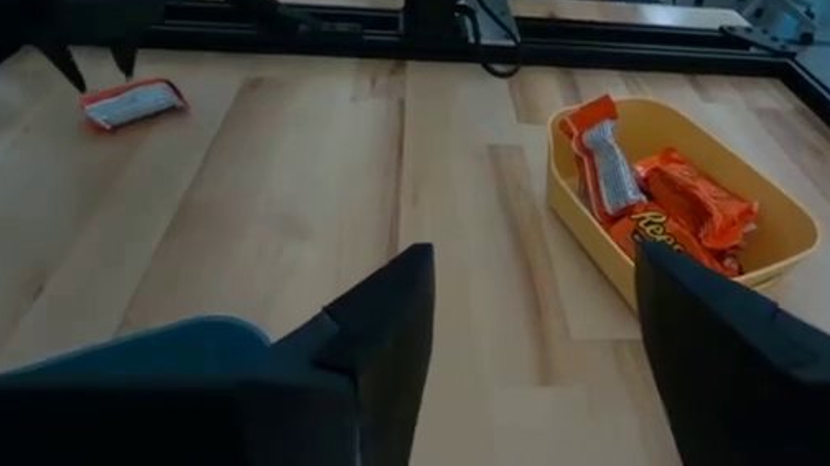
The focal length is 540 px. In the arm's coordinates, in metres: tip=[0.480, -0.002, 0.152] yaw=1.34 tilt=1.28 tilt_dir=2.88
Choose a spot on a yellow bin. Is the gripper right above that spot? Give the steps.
Yellow bin: at (781, 228)
Going straight down, the gripper lands: below the picture
Error right in the picture ≈ 0.173 m
Error up in the picture ≈ 0.146 m
Picture right, in the arm's axes = (cos(yaw), sin(yaw)) = (cos(1.34), sin(1.34)) = (0.229, 0.973)
Picture up, in the arm's axes = (-sin(yaw), cos(yaw)) = (-0.973, 0.229)
Move = error right × picture right + error up × picture up = 0.173 × (0.229, 0.973) + 0.146 × (-0.973, 0.229) = (-0.102, 0.202) m
Target = tip + move = (0.480, -0.002) + (-0.102, 0.202) = (0.378, 0.200) m
Length of the move = √((-0.102)² + 0.202²) = 0.226 m
Lined up (within 0.02 m)? 0.226 ≥ 0.02, so no
